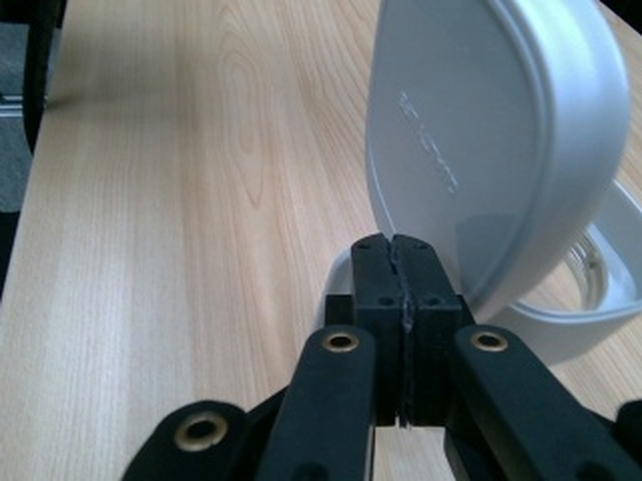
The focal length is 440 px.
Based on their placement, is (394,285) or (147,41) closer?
(394,285)

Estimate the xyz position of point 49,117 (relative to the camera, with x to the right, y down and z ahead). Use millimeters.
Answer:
(-179, -82, 301)

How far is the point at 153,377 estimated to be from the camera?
0.671ft

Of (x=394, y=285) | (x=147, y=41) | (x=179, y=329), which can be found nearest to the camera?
(x=394, y=285)

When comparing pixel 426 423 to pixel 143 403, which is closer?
pixel 426 423

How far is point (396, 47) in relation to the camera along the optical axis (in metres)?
0.132

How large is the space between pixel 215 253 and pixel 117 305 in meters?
0.055

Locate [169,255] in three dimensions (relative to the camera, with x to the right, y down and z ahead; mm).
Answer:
(-82, 8, 244)

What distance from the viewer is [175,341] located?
0.216 meters

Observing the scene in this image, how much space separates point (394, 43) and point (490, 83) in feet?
0.206

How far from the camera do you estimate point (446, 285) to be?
86 mm

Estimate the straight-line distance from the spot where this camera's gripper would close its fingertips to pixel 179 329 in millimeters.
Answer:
143

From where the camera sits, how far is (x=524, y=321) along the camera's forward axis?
10.8 cm

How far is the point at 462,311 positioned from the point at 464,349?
0.68 inches

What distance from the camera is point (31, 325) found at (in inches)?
8.41

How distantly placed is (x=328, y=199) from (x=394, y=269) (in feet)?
0.612

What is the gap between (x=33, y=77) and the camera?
0.928 ft

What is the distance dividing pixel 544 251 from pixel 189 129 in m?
0.274

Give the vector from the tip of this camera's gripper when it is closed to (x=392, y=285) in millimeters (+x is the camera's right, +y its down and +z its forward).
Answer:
(-2, 3, -23)

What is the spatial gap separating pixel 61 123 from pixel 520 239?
312mm

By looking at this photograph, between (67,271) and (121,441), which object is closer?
(121,441)

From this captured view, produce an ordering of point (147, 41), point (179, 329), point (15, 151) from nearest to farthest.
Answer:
point (179, 329), point (147, 41), point (15, 151)

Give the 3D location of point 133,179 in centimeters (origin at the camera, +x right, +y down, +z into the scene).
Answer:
(-11.4, -3.7, 27.5)

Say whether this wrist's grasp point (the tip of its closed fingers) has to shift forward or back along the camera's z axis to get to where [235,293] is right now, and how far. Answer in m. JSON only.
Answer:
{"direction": "forward", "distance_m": 0.123}

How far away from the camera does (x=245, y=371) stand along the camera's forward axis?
21.0 cm

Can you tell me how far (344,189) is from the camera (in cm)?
28.9

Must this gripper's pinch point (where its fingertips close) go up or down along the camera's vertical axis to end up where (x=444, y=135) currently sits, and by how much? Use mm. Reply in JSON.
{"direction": "up", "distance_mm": 31}
